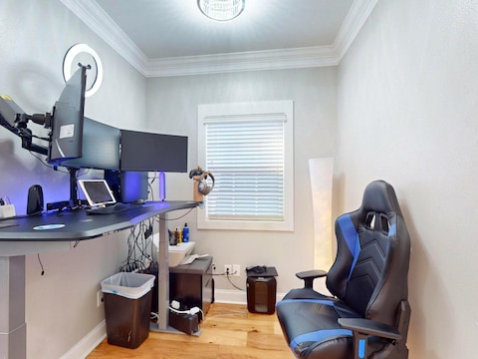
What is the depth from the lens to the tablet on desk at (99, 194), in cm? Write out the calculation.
Edge pixels: (77, 180), (116, 202)
True size parallel to the image plane ≈ 28.7 cm
Apparent size = √((116 - 77)² + (202 - 180)²) = 45 px
Focal length ≈ 240 px
Depth = focal length × true size / apparent size = 240 × 28.7 / 45 = 153.1 cm
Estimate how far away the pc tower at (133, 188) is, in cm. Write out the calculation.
Edge pixels: (134, 171), (134, 201)
True size parallel to the image plane ≈ 25.3 cm
Apparent size = 201 - 171 = 30 px
Depth = focal length × true size / apparent size = 240 × 25.3 / 30 = 202.4 cm
